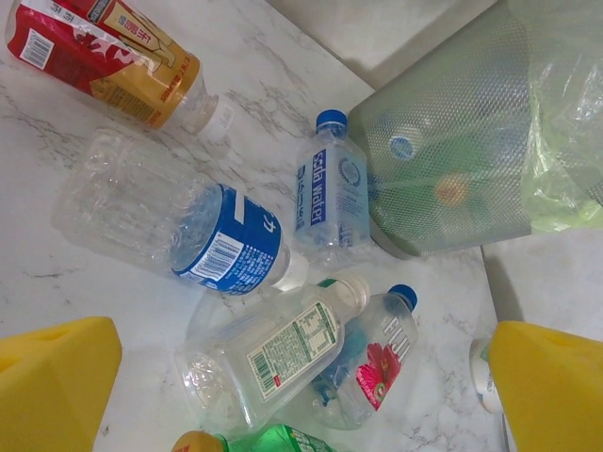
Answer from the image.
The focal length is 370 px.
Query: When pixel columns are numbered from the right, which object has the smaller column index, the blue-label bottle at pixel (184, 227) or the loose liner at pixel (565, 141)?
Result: the loose liner
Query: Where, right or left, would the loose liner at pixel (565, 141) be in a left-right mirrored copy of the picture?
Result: left
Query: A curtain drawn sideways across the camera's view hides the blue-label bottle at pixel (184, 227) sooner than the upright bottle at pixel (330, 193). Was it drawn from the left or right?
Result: left
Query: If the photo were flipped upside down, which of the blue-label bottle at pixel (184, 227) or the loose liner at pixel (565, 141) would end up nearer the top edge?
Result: the blue-label bottle
